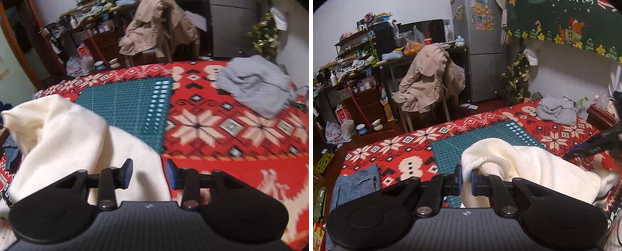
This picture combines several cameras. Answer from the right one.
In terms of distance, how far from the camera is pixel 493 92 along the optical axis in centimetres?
177.4

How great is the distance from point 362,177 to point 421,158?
176 millimetres

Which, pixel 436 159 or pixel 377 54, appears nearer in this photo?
pixel 436 159

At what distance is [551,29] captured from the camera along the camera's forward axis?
2.491 feet

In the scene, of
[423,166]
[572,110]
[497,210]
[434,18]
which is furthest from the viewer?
[434,18]

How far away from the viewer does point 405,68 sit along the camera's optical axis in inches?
59.96

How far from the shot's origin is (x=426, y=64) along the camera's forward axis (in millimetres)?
899

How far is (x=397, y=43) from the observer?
1210 millimetres

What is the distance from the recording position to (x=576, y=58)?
798mm

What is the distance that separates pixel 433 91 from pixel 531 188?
0.996 meters

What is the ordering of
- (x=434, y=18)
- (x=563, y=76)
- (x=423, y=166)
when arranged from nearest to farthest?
(x=423, y=166) → (x=563, y=76) → (x=434, y=18)

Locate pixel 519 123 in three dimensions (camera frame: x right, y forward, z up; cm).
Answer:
(18.4, 49.3, 4.3)

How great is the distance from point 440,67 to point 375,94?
1.008 metres

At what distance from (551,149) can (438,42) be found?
6.197 feet

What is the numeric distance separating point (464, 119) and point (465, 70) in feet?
4.045

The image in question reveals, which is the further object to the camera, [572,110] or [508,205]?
[572,110]

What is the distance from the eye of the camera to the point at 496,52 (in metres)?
1.467

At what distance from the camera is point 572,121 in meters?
0.449

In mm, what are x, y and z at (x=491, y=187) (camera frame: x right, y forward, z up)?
(15, 86, -33)

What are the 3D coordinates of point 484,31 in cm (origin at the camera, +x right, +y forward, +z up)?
(18.4, 128.1, 112.9)

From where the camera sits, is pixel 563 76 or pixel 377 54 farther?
pixel 377 54

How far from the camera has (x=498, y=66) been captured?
5.195 ft

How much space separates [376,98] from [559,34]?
6.282 ft
